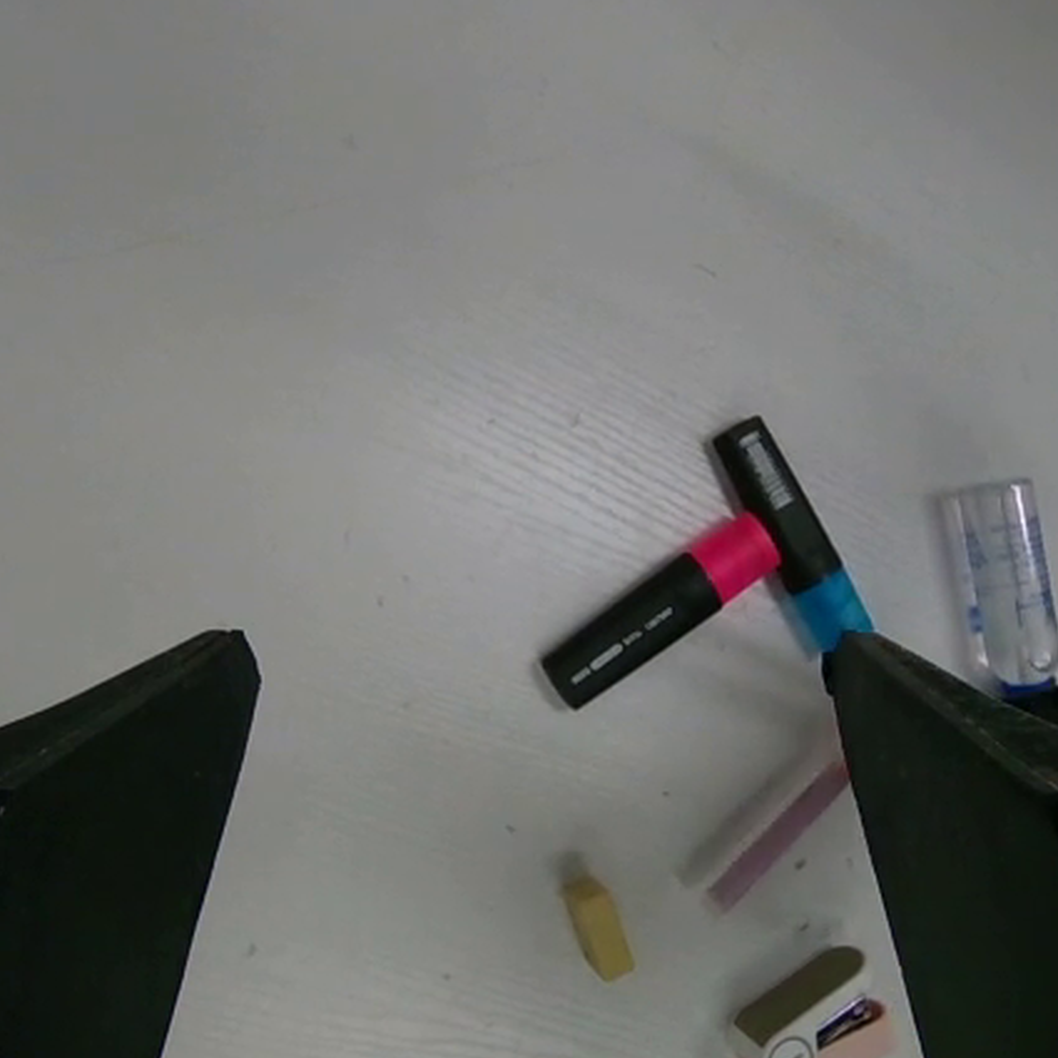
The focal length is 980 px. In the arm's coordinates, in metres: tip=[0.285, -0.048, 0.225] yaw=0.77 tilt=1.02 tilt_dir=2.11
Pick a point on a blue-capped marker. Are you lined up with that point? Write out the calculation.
Blue-capped marker: pixel (817, 583)
Spot straight below the gripper: (363, 642)
Error right in the picture ≈ 0.181 m
Error up in the picture ≈ 0.022 m
Picture right, in the arm's axes = (cos(yaw), sin(yaw)) = (cos(0.77), sin(0.77)) = (0.718, 0.696)
Picture up, in the arm's axes = (-sin(yaw), cos(yaw)) = (-0.696, 0.718)
Move = error right * picture right + error up * picture up = 0.181 * (0.718, 0.696) + 0.022 * (-0.696, 0.718) = (0.115, 0.142) m
New position = tip + move = (0.285, -0.048) + (0.115, 0.142) = (0.400, 0.094) m
Length of the move = sqrt(0.115^2 + 0.142^2) = 0.183 m
Lined up (within 0.02 m)? 0.183 >= 0.02, so no
